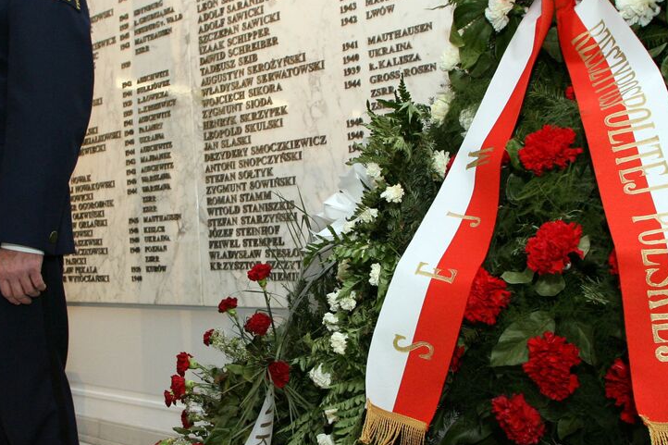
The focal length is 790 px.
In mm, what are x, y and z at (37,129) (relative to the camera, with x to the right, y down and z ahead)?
(-551, -172, 1414)

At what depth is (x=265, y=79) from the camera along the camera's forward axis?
7.69ft

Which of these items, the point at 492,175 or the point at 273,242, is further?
the point at 273,242

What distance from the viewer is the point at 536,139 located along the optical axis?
3.80 ft

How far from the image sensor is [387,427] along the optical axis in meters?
1.13

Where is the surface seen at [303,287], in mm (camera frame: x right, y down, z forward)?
(-59, 122, 1477)

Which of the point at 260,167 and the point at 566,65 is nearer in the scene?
the point at 566,65

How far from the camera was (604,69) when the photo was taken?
46.9 inches

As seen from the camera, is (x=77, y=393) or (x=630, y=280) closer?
(x=630, y=280)

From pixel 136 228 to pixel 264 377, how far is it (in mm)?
1496

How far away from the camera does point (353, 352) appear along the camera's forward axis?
127cm

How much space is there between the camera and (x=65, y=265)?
3144 millimetres

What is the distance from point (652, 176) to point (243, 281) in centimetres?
149

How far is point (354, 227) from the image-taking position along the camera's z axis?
1382 mm

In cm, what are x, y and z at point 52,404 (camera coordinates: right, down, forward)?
(-56, 36, 150)

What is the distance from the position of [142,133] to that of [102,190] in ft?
1.11

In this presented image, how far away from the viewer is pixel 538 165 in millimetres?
1147

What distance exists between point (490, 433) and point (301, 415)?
0.35 meters

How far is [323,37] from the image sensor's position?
2.21 metres

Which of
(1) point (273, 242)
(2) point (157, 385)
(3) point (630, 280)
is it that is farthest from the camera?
(2) point (157, 385)

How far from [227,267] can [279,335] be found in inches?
38.9

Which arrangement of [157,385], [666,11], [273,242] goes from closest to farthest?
[666,11] < [273,242] < [157,385]

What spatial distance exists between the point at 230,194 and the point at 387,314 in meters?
1.35
